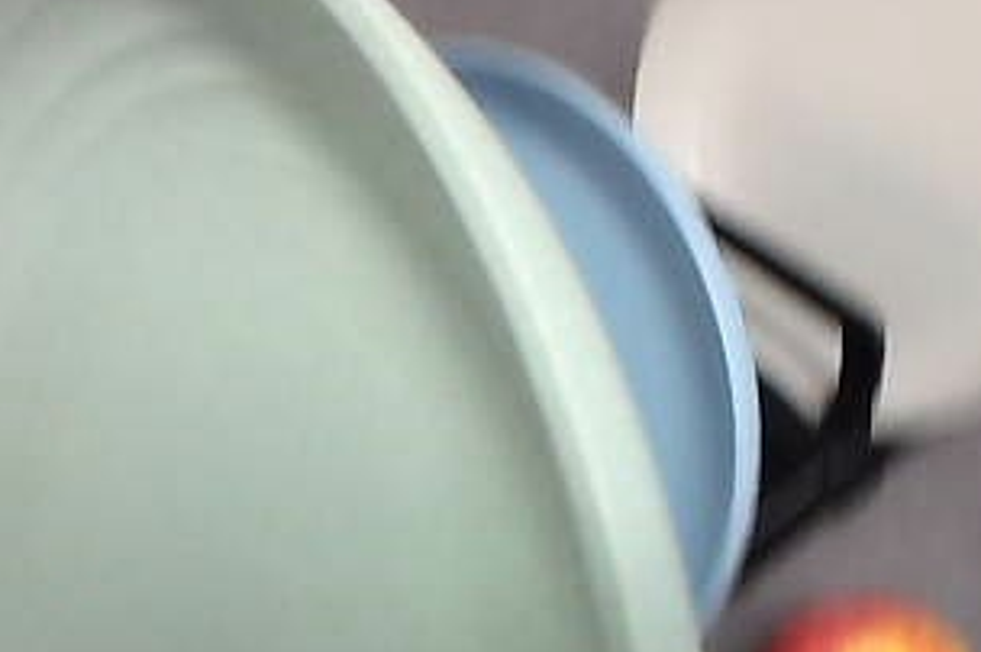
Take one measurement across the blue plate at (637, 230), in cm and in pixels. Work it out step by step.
Real size ~ 13.6 cm
Opposite edges: (538, 57), (750, 517)
Size in pixels = sqrt((750 - 538)**2 + (517 - 57)**2) = 507 px
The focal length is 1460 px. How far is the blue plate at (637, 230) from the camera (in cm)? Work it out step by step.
Depth = focal length * real size / size in pixels = 1460 * 13.6 / 507 = 39.2 cm
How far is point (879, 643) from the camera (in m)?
0.42
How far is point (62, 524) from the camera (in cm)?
19.6
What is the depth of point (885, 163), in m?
0.52
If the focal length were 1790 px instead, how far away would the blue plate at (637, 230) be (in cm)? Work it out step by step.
Depth = focal length * real size / size in pixels = 1790 * 13.6 / 507 = 48.0 cm
